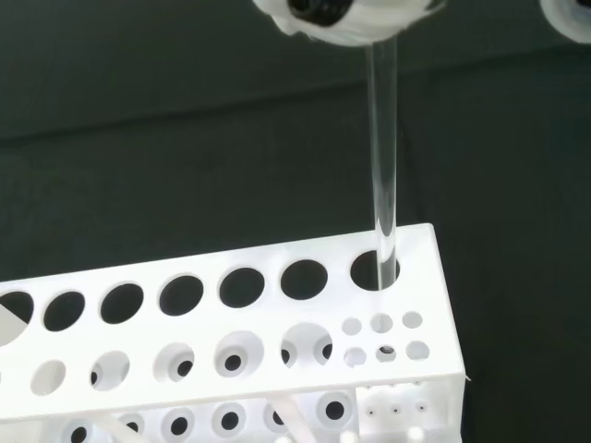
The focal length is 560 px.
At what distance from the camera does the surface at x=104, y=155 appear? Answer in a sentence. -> Looking through the camera, the surface at x=104, y=155 is about 0.464 m away.
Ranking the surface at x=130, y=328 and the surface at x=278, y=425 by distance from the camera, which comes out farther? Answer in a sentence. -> Checking the surface at x=130, y=328 against the surface at x=278, y=425, the farther from the camera turns out to be the surface at x=278, y=425.
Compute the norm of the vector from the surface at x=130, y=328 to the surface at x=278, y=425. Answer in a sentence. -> The direct distance between the surface at x=130, y=328 and the surface at x=278, y=425 works out to 0.101 m.
